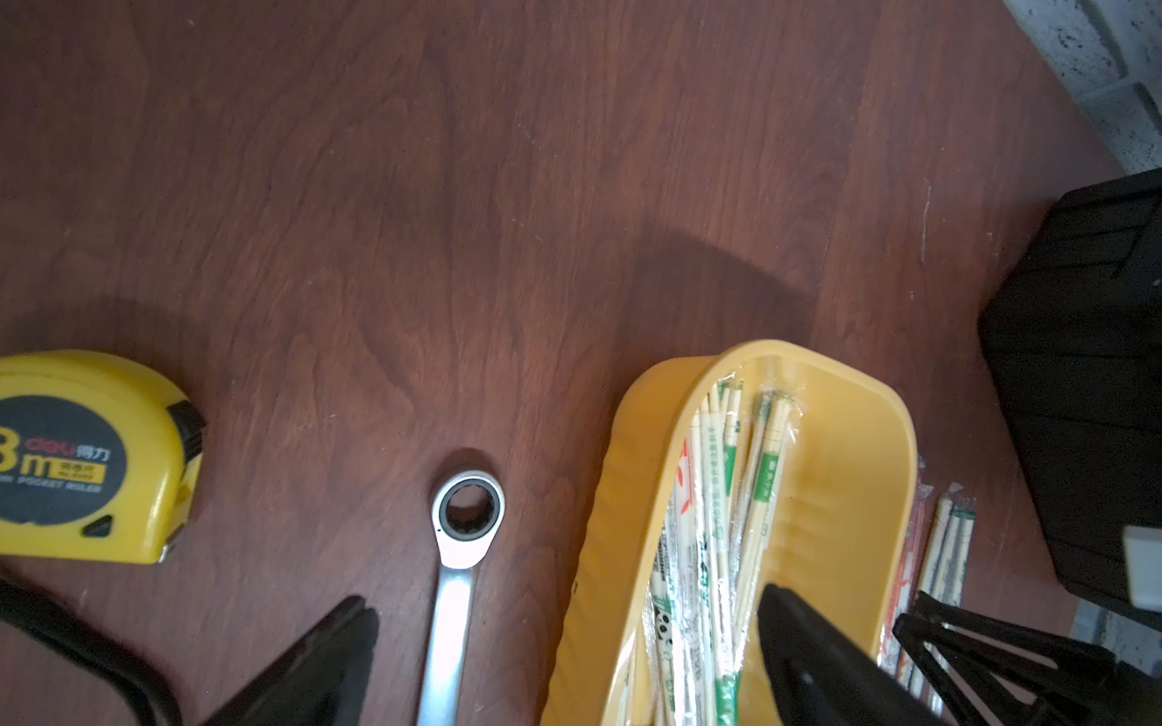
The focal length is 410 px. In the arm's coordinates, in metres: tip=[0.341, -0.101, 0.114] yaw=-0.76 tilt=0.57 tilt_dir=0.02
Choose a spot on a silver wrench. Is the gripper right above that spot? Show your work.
Silver wrench: pixel (462, 538)
Going straight down, the gripper lands at: (489, 477)
Offset right in the image ≈ -0.012 m
Offset up in the image ≈ -0.022 m
Image right, in the arm's axes = (cos(yaw), sin(yaw)) = (cos(-0.76), sin(-0.76)) = (0.725, -0.689)
Image up, in the arm's axes = (-sin(yaw), cos(yaw)) = (0.689, 0.725)
Move = offset right · image right + offset up · image up = -0.012 · (0.725, -0.689) + (-0.022) · (0.689, 0.725) = (-0.024, -0.008) m
New position = tip + move = (0.341, -0.101) + (-0.024, -0.008) = (0.317, -0.109) m
Length of the move = √((-0.024)² + (-0.008)²) = 0.025 m
Lined up (within 0.02 m)? 0.025 ≥ 0.02, so no
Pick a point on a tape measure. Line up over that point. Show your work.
Tape measure: pixel (103, 427)
Going straight down, the gripper lands at: (489, 477)
Offset right in the image ≈ -0.112 m
Offset up in the image ≈ 0.035 m
Image right, in the arm's axes = (cos(yaw), sin(yaw)) = (cos(-0.76), sin(-0.76)) = (0.725, -0.689)
Image up, in the arm's axes = (-sin(yaw), cos(yaw)) = (0.689, 0.725)
Move = offset right · image right + offset up · image up = -0.112 · (0.725, -0.689) + 0.035 · (0.689, 0.725) = (-0.057, 0.103) m
New position = tip + move = (0.341, -0.101) + (-0.057, 0.103) = (0.284, 0.002) m
Length of the move = √((-0.057)² + 0.103²) = 0.118 m
Lined up to begin with (within 0.02 m)? 0.118 ≥ 0.02, so no
